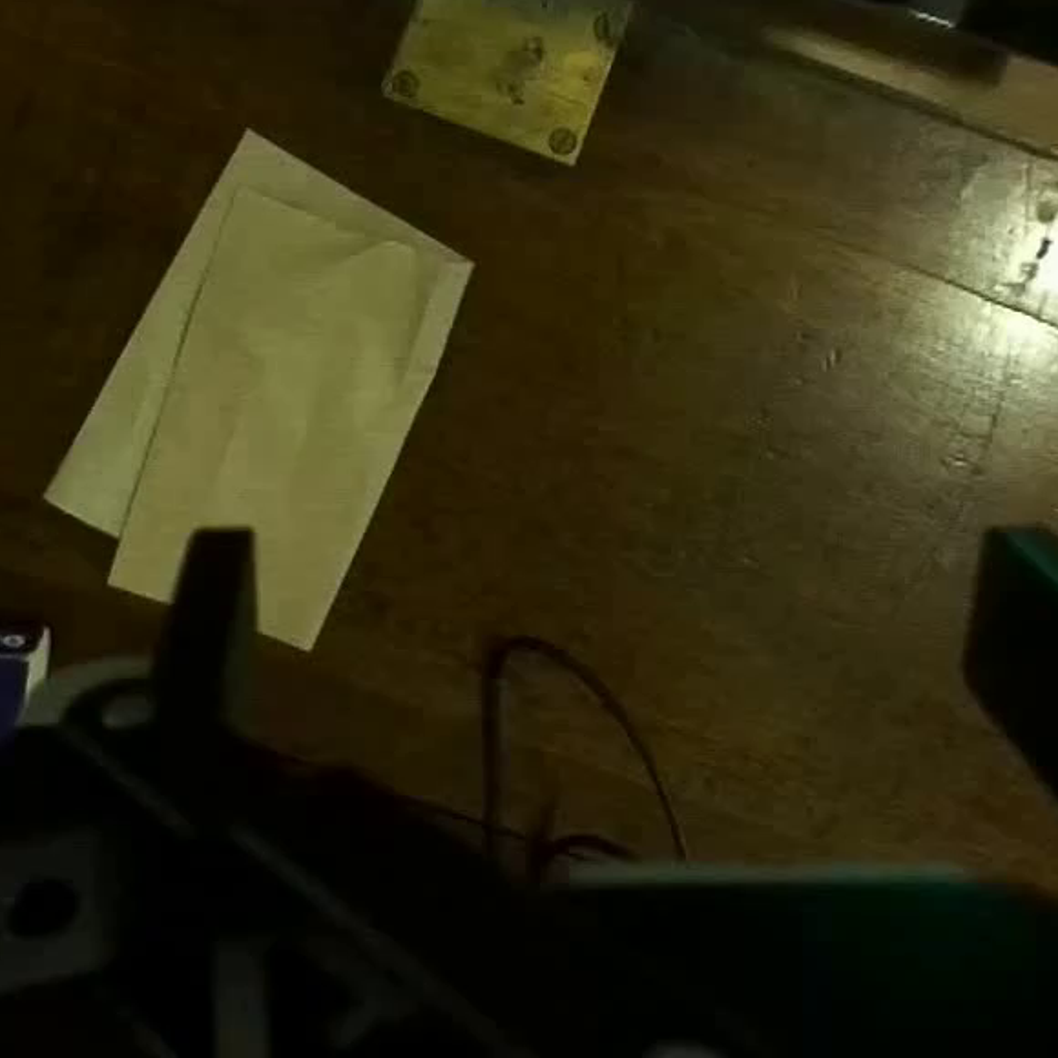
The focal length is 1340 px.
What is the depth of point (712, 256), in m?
0.526
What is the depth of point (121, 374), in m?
0.528
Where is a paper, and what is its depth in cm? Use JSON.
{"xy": [270, 376], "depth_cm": 52.6}
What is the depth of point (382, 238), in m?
0.520
